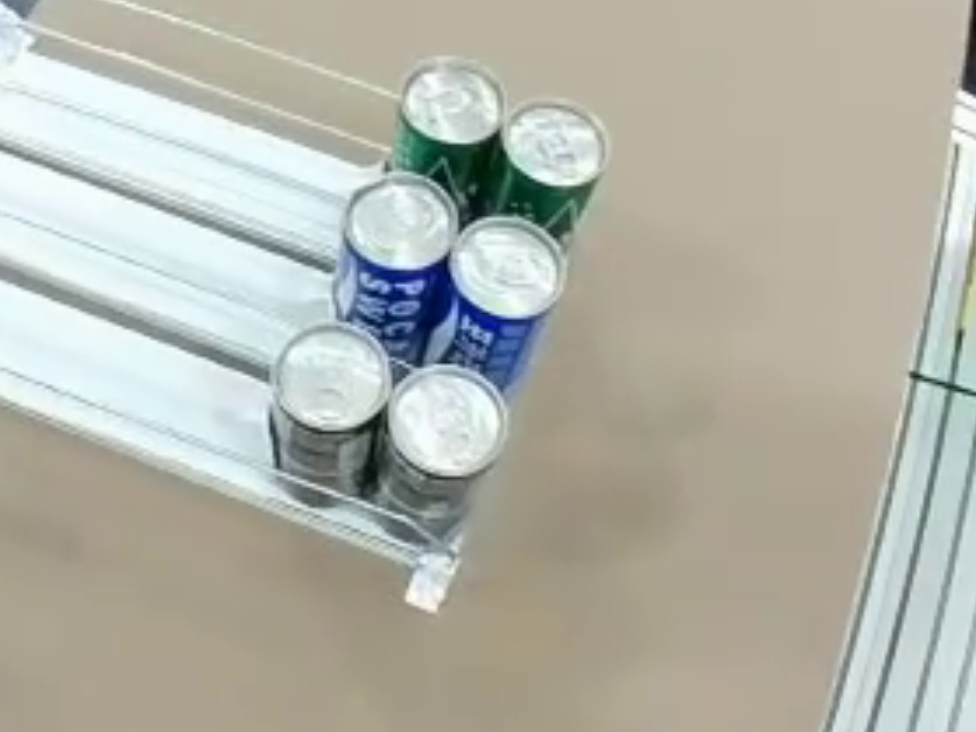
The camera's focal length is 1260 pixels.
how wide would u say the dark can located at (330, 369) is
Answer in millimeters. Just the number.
47

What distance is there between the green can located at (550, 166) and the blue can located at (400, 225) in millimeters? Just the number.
81

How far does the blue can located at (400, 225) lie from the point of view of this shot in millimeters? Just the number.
561

